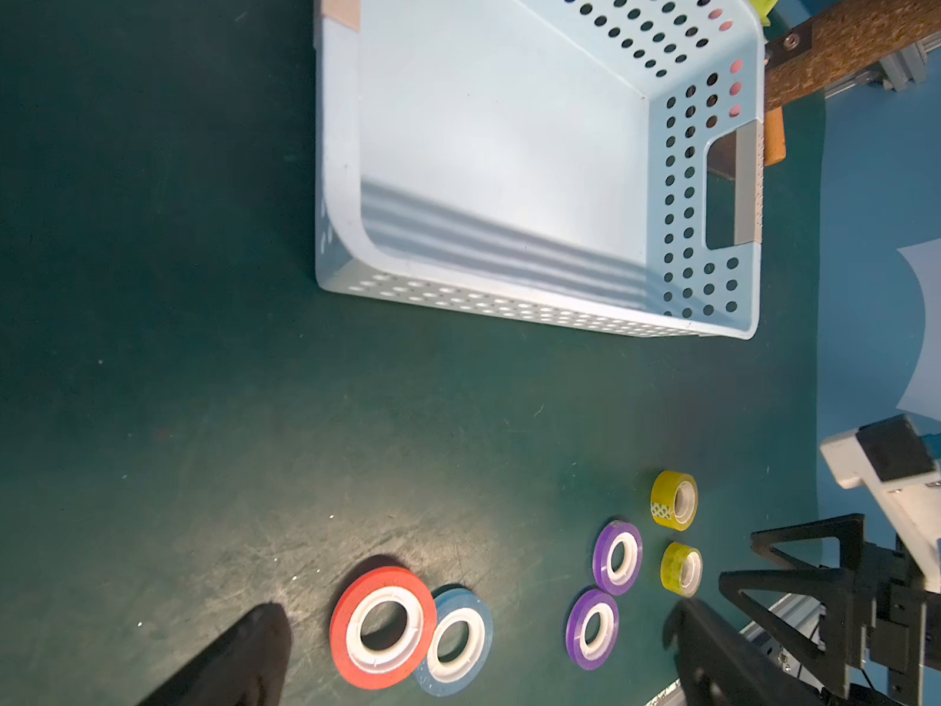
Looking through the camera, the red tape roll at 370,668 is about 7.9 inches away.
The remaining forward travel before the fingers are even with the blue tape roll at 461,606 is 3.5 inches.
The arm's lateral step to align the jaws with the blue tape roll at 461,606 is 0.5 inches left.
The TCP, moving up or down in the tool frame to center on the red tape roll at 370,668, needs to go 5.1 inches down.
The horizontal offset in the image from the tool tip to the red tape roll at 370,668 is 2.3 inches left.
